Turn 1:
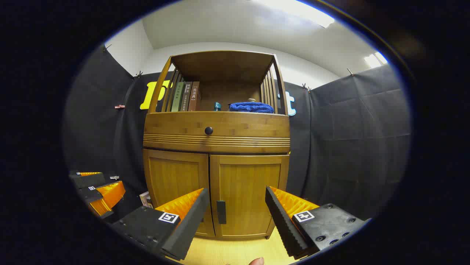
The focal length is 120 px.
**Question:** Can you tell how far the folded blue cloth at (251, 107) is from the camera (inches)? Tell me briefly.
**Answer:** Maybe 17.7 inches.

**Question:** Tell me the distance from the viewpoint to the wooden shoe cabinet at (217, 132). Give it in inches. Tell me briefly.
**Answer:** Depth: 14.2 inches.

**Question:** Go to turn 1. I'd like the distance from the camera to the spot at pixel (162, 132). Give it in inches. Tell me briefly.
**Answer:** I'd estimate 13.8 inches.

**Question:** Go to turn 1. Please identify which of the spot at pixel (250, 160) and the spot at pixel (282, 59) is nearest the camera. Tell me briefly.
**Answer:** Going with the spot at pixel (250, 160).

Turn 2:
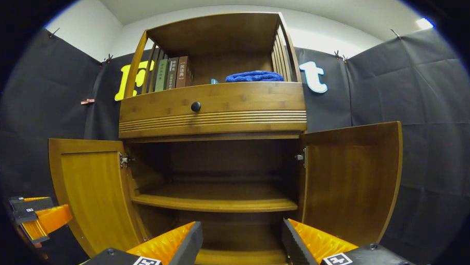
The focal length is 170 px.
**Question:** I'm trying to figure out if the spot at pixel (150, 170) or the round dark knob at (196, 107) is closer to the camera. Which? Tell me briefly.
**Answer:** The round dark knob at (196, 107) is in front.

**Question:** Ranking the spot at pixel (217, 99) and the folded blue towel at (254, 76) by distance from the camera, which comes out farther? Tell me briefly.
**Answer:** That's the folded blue towel at (254, 76).

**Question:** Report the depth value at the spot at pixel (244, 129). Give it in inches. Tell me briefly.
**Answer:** 15.2 inches from the camera.

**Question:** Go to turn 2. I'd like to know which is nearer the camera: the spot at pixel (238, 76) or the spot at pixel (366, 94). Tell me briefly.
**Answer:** Closer: the spot at pixel (238, 76)

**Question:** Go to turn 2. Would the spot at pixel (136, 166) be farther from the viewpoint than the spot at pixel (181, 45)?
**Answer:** no

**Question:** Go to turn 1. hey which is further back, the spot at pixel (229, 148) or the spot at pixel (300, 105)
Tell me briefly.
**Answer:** The spot at pixel (300, 105), by depth.

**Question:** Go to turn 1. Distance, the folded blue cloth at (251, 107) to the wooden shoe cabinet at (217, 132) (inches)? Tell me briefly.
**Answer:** It's about 7.5 inches.

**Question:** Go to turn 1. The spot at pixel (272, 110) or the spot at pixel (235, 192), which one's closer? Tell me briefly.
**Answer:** Going with the spot at pixel (235, 192).

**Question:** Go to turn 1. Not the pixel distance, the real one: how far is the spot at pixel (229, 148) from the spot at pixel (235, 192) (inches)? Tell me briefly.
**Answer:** About 6.5 inches, straight-line.

